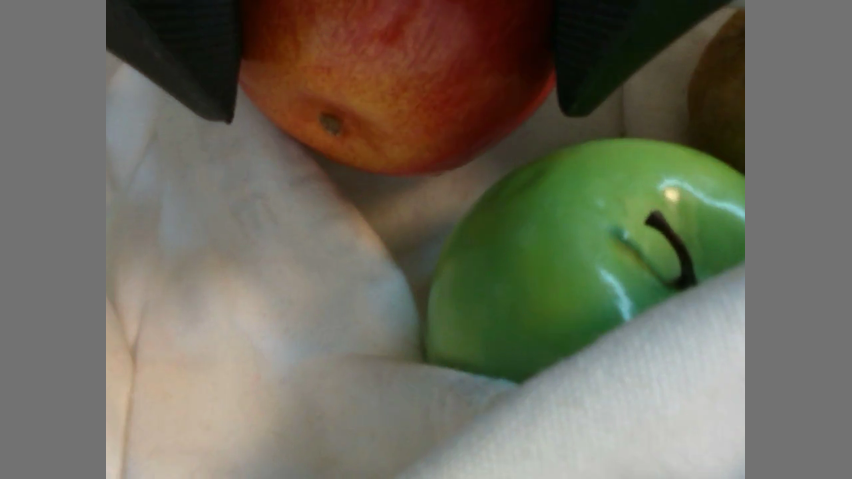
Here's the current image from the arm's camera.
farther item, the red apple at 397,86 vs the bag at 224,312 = The bag
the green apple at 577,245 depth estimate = 9.7 centimeters
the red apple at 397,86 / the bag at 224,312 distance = 6.8 centimeters
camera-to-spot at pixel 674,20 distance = 8.2 centimeters
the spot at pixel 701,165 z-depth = 10.4 centimeters
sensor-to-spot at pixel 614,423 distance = 7.2 centimeters
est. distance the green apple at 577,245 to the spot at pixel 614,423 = 3.2 centimeters
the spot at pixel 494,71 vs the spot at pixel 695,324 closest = The spot at pixel 695,324
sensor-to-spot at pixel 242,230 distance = 14.6 centimeters
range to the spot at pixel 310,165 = 15.1 centimeters
